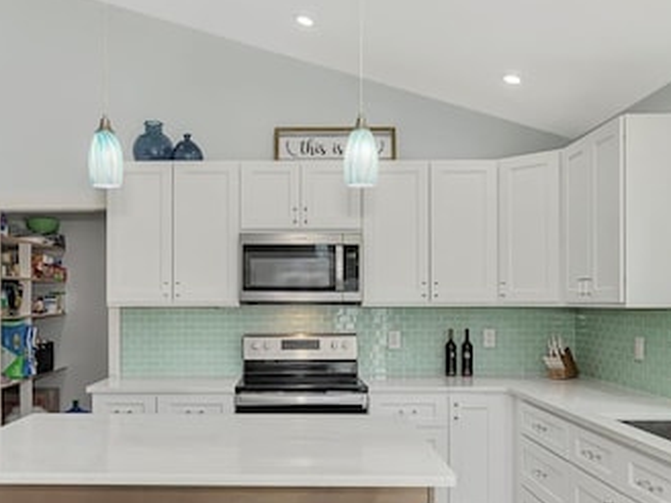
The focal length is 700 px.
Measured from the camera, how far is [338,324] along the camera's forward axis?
4.58m

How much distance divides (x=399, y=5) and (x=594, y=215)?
146 centimetres

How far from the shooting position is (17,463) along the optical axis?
2046 mm

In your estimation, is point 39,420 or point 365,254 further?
point 365,254

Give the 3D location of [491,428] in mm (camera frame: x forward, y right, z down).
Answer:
(4087, 893, 1028)

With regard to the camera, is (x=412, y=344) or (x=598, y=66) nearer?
(x=598, y=66)

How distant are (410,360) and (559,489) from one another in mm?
1459

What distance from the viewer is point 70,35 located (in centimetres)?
454

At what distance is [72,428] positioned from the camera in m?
2.62

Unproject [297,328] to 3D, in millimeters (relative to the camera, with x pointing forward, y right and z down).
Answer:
(4567, -257, 508)

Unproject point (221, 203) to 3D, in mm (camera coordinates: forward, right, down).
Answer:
(4240, -699, -288)

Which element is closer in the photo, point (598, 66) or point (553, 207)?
point (598, 66)

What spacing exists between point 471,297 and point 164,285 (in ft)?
6.17

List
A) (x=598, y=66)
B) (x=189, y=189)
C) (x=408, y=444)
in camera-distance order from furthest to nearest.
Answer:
(x=189, y=189), (x=598, y=66), (x=408, y=444)

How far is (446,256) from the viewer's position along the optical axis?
4.36 meters

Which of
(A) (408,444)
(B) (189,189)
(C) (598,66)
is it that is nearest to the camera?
(A) (408,444)

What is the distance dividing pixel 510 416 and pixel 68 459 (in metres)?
2.72

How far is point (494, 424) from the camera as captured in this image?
4.09m

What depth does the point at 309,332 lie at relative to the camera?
180 inches

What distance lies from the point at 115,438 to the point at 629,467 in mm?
1879

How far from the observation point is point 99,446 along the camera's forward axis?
229 cm

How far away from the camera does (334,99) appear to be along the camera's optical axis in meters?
4.64

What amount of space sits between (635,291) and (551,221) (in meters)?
0.88
